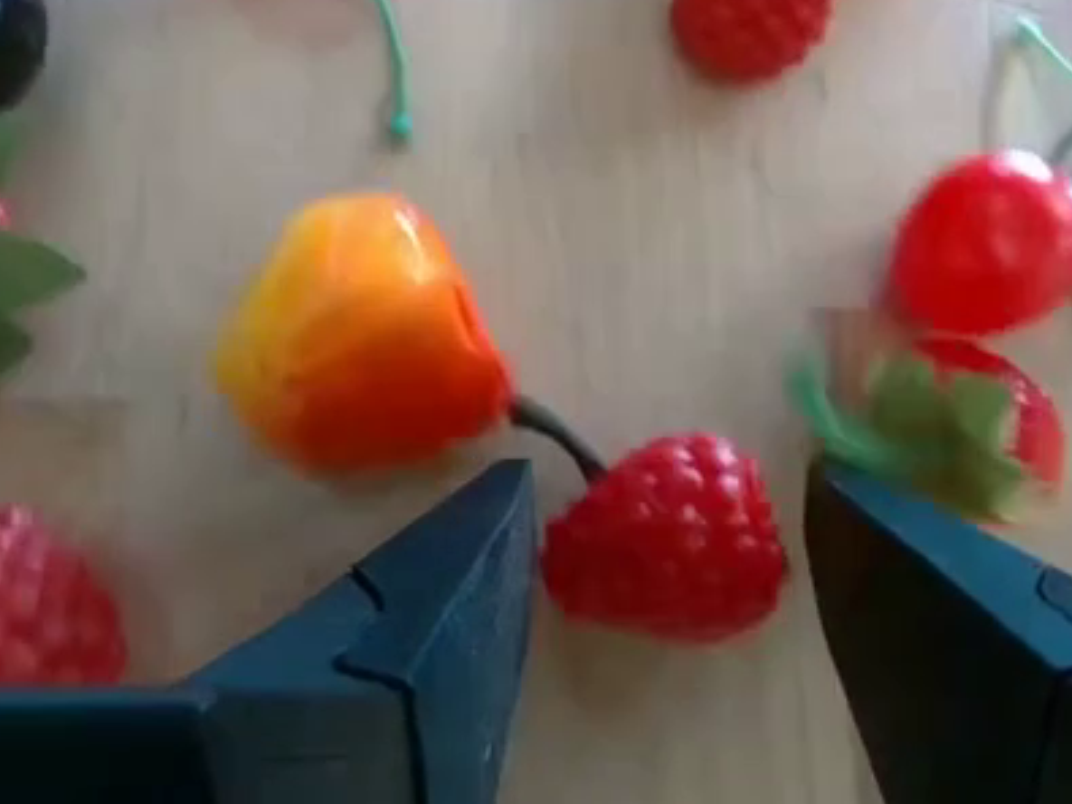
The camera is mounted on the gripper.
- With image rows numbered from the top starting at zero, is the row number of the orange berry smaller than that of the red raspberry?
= yes
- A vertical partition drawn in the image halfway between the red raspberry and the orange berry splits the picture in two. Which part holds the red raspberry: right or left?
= right
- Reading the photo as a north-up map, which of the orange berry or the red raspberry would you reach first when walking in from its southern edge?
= the red raspberry
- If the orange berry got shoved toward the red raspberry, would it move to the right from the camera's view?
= yes
